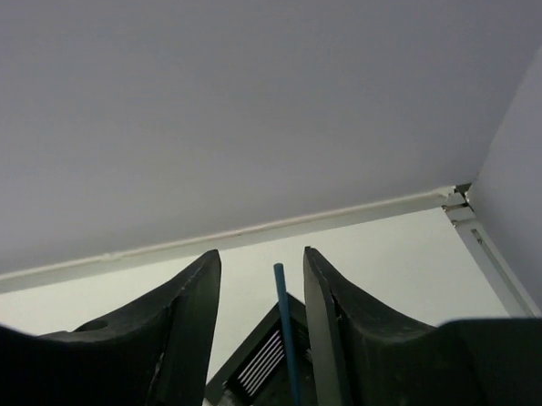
How far is pixel <168, 114> from me, looking through this camera? Roughly is fine.
38 centimetres
What's the range from the camera to pixel <206, 309>? Roughly is fine.
11 centimetres
Depth to pixel <199, 4>, please. Roughly is fine.
30 centimetres
Quick one: pixel <472, 130> or pixel <203, 269>, which is farther out from the camera?
pixel <472, 130>
What is the depth value of pixel <197, 355>? Roughly is fine.
10 centimetres
For this image, determine the depth of pixel <22, 289>. Roughly is fine.
49 centimetres
